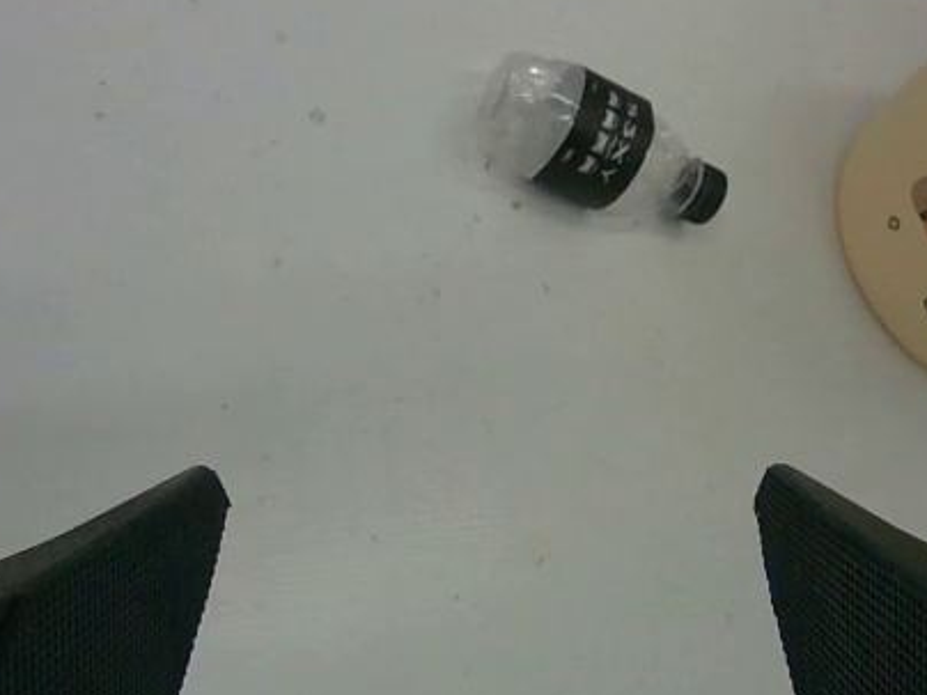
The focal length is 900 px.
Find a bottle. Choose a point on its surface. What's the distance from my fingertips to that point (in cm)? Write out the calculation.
Where the fingertips would meet: at (478, 533), depth ≈ 14.8 cm
Bottle: at (563, 127), depth ≈ 42.6 cm
Forward = object depth - fingertip depth = 42.6 - 14.8 = 27.8 cm
Right of the fingertips ≈ 2.5 cm
Down from the fingertips ≈ -14.7 cm
Total distance = sqrt(forward^2 + right^2 + down^2) = sqrt(27.8^2 + 2.5^2 + (-14.7)^2) = 31.5 cm
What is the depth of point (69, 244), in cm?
37.3
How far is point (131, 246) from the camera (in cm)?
38.3
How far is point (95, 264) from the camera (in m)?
0.37
